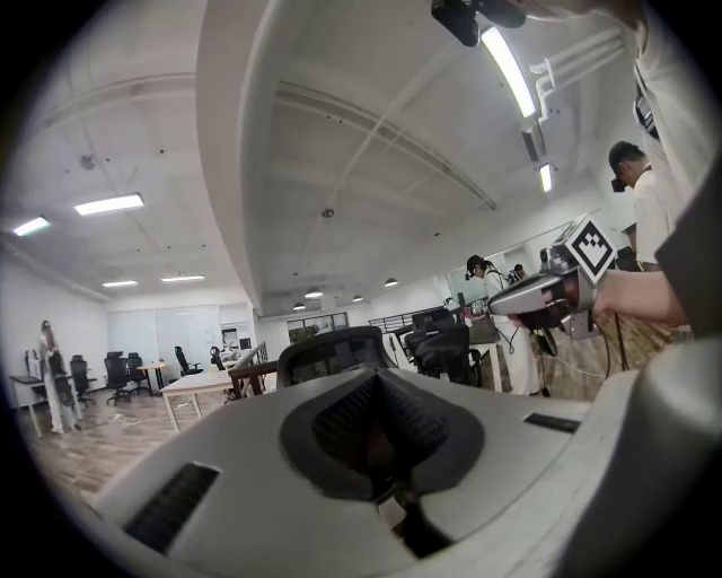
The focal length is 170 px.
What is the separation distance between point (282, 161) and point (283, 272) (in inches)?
146.72

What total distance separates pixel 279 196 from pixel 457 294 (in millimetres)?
5388

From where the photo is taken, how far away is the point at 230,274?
4.134 m

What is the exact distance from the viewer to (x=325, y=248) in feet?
15.086

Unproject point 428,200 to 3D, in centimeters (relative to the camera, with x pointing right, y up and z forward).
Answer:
(141.2, 197.7, 352.7)

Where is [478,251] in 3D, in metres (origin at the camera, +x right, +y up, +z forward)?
(3.202, 1.011, 4.285)

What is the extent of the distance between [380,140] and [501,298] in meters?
2.648

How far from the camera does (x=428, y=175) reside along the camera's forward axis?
8.956 feet

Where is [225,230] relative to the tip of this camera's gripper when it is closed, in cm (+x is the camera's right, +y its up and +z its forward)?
(-129.1, 56.1, 113.4)

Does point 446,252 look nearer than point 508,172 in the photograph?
No

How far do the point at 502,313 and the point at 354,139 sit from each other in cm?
261.0

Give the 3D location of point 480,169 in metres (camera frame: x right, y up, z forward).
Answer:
(2.106, 2.169, 2.439)

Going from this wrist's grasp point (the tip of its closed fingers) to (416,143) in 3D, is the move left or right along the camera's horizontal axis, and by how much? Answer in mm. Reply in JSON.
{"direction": "right", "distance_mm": 654}

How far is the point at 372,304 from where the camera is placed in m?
5.900

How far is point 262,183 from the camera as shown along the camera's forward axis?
2.100 metres

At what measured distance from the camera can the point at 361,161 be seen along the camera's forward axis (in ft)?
7.356

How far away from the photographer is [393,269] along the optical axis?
5.696 m

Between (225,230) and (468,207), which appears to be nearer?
(225,230)

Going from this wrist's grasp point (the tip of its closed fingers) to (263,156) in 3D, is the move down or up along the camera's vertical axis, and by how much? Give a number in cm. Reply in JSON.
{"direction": "up", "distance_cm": 176.6}

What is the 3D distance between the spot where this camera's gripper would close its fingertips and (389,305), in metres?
5.576

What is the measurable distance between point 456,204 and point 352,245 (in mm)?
3010

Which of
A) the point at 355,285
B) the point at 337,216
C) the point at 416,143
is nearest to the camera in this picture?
the point at 416,143

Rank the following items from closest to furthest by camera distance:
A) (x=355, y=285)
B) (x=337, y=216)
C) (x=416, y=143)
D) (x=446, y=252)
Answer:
(x=416, y=143) < (x=337, y=216) < (x=446, y=252) < (x=355, y=285)

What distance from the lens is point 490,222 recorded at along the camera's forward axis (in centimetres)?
397.0

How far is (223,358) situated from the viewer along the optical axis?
268.6cm

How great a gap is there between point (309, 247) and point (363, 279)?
7.394ft

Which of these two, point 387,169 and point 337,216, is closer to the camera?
point 387,169
